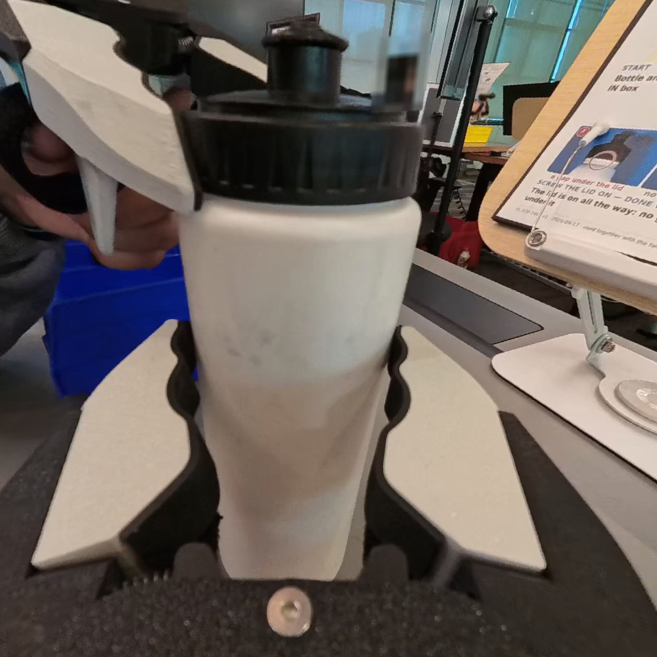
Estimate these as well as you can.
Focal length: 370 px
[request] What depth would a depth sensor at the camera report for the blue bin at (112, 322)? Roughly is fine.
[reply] 0.24 m
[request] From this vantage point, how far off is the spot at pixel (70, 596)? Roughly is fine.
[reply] 0.05 m
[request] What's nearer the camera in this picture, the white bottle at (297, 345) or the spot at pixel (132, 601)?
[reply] the spot at pixel (132, 601)
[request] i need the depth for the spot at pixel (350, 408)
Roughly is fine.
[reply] 0.12 m
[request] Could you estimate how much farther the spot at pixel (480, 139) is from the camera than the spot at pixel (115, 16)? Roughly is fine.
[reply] 2.94 m
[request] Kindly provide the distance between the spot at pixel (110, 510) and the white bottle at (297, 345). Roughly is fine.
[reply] 0.06 m
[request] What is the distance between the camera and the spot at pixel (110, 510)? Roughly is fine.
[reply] 0.06 m
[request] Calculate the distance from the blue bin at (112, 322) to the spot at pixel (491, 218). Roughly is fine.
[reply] 0.31 m
